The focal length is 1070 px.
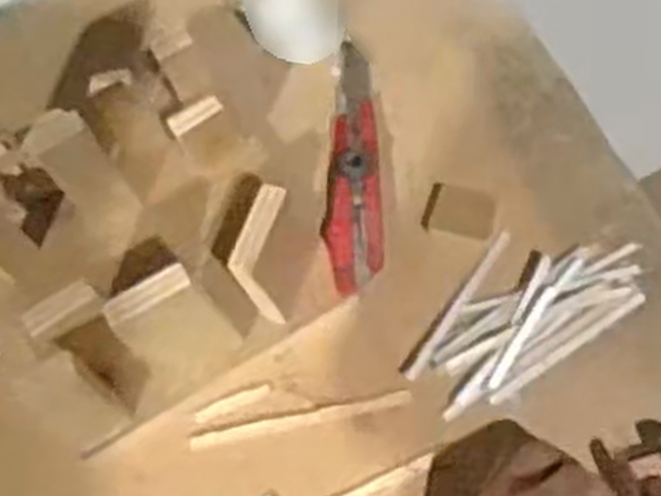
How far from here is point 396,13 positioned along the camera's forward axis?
69.4 cm

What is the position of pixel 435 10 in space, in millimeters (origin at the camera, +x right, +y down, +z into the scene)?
(69, -155, 692)

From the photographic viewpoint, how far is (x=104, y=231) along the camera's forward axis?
2.092 ft

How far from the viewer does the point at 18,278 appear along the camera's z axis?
25.28 inches

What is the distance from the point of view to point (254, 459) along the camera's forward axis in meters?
0.594

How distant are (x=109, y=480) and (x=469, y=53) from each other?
0.332 metres

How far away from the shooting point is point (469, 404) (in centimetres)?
58.9

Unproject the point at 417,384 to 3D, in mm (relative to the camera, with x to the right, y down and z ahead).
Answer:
(49, 76, 598)

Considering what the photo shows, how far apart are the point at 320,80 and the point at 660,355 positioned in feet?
0.882

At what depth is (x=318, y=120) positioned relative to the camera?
0.671 m

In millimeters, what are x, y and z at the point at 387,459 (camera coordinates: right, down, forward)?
(32, 114, 587)

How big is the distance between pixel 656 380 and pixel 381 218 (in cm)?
18.3

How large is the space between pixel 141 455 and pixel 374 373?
0.132 m

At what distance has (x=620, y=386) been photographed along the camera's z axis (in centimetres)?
59.2

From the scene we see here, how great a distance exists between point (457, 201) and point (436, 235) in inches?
0.96

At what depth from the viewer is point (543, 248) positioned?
620mm

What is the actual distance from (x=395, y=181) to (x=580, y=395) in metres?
0.169

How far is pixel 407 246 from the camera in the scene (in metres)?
0.630
